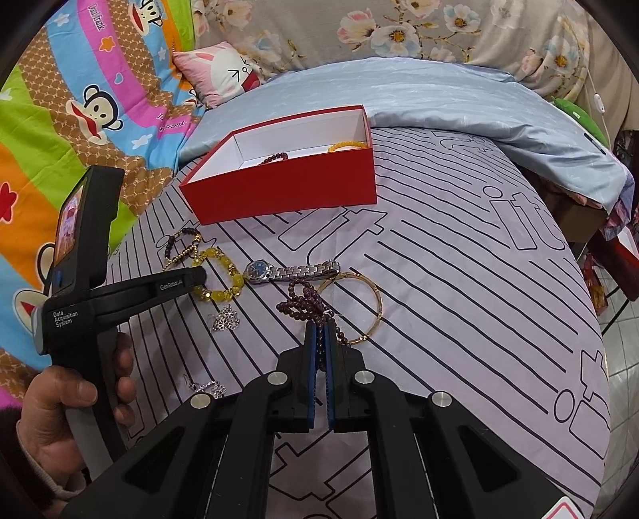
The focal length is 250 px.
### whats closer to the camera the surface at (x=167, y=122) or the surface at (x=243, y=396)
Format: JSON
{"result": "surface at (x=243, y=396)"}

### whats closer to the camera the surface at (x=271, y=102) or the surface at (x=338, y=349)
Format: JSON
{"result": "surface at (x=338, y=349)"}

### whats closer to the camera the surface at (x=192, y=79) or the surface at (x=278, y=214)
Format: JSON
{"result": "surface at (x=278, y=214)"}

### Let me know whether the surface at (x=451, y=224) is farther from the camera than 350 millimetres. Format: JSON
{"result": false}

